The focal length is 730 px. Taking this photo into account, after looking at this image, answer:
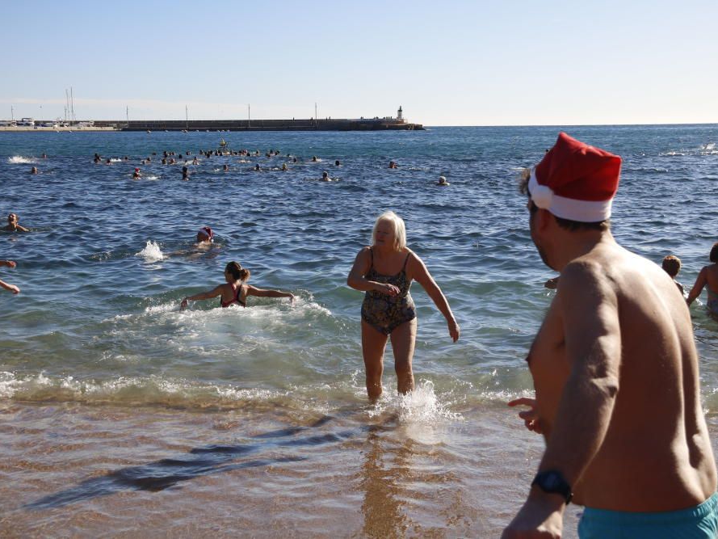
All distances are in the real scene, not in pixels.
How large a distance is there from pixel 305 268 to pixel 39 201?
46.9ft

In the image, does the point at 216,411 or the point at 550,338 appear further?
the point at 216,411

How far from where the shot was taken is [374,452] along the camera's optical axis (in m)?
5.55

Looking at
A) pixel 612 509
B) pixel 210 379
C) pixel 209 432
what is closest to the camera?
pixel 612 509

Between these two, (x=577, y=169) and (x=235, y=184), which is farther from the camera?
(x=235, y=184)

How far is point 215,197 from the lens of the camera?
2588 centimetres

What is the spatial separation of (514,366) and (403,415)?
2065 mm

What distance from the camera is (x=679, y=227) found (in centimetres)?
1797

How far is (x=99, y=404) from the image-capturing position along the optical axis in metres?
6.77

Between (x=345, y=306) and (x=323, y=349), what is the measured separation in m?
2.17

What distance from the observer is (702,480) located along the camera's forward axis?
2010mm

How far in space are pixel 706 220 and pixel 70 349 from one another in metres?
16.5

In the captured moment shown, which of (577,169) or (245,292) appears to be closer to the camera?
(577,169)

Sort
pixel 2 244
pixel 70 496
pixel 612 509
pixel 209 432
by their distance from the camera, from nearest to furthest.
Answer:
pixel 612 509 → pixel 70 496 → pixel 209 432 → pixel 2 244

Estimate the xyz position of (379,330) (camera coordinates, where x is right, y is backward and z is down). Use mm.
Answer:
(174, -6265, 529)

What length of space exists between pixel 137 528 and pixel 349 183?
27.4 m

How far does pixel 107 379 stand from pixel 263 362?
1.68 metres

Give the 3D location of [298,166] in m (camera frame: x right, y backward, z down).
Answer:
(-3.56, -42.74, -6.08)

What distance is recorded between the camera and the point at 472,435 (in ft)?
19.4

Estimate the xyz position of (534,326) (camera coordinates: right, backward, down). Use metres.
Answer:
(2.32, -9.60, 0.75)

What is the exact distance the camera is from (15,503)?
15.4ft

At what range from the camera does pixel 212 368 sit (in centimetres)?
805

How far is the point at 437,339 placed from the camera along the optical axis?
9.00 meters
